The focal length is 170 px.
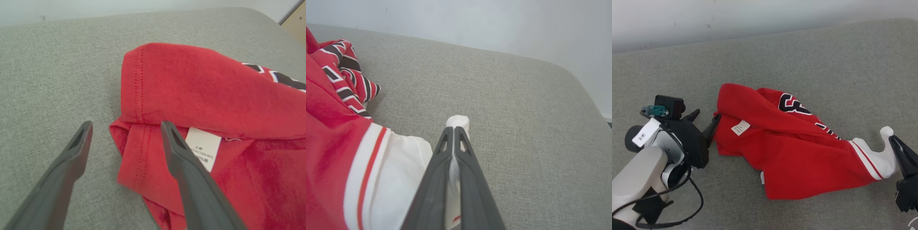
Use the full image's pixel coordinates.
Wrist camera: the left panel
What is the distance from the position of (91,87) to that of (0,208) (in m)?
0.115

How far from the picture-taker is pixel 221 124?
13.8 centimetres

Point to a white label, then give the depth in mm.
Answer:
(203, 146), 137 mm

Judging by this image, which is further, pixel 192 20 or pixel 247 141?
pixel 192 20

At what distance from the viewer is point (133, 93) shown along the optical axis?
133mm

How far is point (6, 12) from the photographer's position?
0.269 metres

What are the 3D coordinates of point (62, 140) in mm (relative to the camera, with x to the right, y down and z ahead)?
(-70, 20, 125)

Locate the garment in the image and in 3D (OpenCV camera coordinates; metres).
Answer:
(218, 91), at (0.046, -0.017, 0.133)

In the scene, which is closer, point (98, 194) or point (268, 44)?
point (98, 194)

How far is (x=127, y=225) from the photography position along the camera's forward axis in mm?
116

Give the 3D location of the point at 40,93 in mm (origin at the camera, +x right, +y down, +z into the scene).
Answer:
(-100, -19, 139)

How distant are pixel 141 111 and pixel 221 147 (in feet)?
0.221

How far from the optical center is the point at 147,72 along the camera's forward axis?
0.132 m

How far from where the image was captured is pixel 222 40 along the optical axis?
295 millimetres

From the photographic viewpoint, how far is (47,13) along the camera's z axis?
0.316m

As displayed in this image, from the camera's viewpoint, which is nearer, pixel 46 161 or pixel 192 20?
pixel 46 161

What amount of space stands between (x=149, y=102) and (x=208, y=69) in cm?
4.9

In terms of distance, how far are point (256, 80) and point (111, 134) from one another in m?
0.115

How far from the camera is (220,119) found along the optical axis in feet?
0.450
